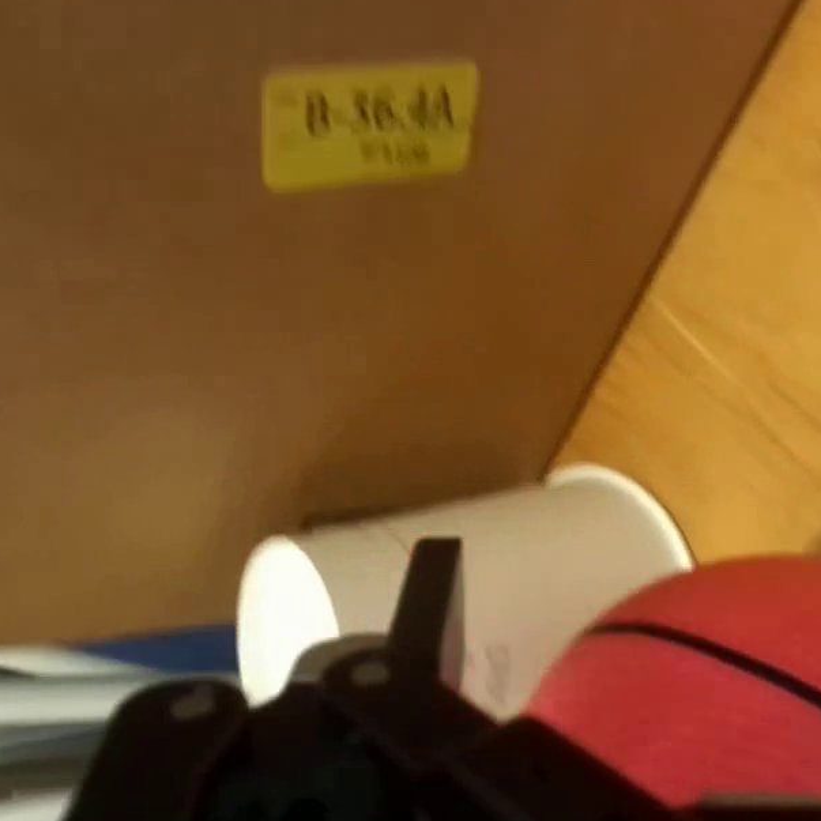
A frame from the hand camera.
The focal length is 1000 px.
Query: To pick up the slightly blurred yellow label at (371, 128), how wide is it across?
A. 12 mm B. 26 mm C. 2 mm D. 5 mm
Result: B. 26 mm
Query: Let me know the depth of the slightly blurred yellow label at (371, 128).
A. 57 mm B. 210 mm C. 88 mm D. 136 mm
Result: B. 210 mm
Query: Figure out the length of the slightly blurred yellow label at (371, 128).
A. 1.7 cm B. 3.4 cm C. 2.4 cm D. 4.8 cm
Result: D. 4.8 cm
